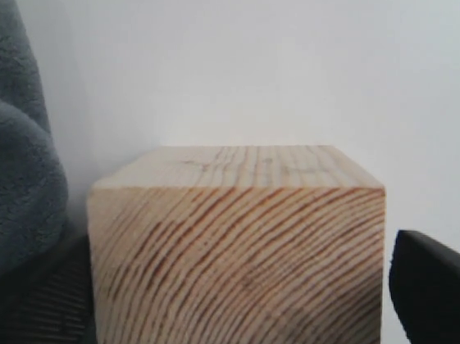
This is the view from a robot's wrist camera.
end effector approach offset of the towel seen at (23, 179) (meters) = 0.042
lateral correction for the towel seen at (23, 179) = left
